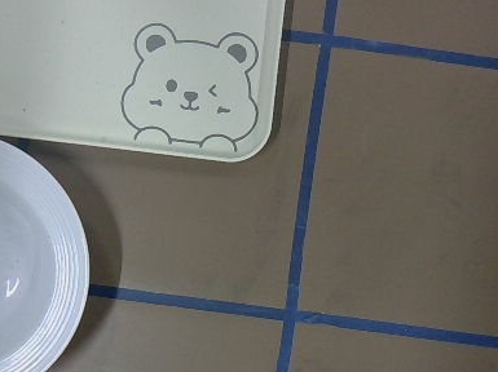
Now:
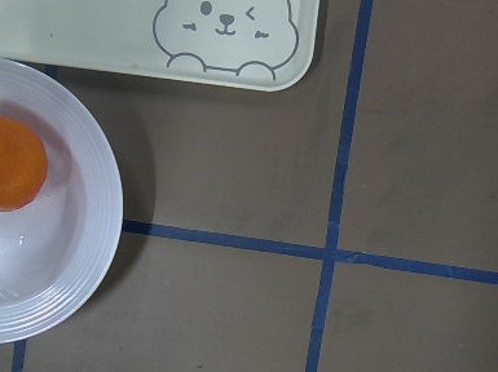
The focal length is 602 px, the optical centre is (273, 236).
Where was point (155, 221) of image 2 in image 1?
[122, 285]
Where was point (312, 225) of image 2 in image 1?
[273, 287]
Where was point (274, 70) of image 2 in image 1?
[235, 142]
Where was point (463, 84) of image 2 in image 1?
[411, 155]
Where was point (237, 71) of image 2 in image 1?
[200, 143]
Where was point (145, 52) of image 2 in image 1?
[114, 126]
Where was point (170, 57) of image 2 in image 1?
[137, 130]
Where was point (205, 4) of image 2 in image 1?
[170, 82]
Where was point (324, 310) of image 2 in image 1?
[285, 370]
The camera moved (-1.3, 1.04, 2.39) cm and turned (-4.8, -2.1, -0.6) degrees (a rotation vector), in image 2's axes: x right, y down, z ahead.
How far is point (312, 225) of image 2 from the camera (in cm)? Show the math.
Match in image 1: (273, 287)
Lens distortion: small
Without the rotation = (273, 287) rotated by (4.8, 2.1, 0.6) degrees = (295, 237)
Parallax in x = 295 - 312 = -17 px
Pixels from centre = 295 - 273 = 22 px
Depth = (focal length * move right - pixels from centre * move ahead) / parallax = (602 * (-1.3) - 22 * 2.39) / (-17) = (-782.6 - 52.58) / (-17) = -835.18 / (-17) = 49.1 cm
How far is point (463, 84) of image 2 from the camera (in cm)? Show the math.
Match in image 1: (411, 155)
Lens distortion: small
Without the rotation = (411, 155) rotated by (4.8, 2.1, 0.6) degrees = (438, 104)
Parallax in x = 438 - 463 = -25 px
Pixels from centre = 438 - 273 = 165 px
Depth = (focal length * move right - pixels from centre * move ahead) / parallax = (602 * (-1.3) - 165 * 2.39) / (-25) = (-782.6 - 394.35) / (-25) = -1176.95 / (-25) = 47.1 cm
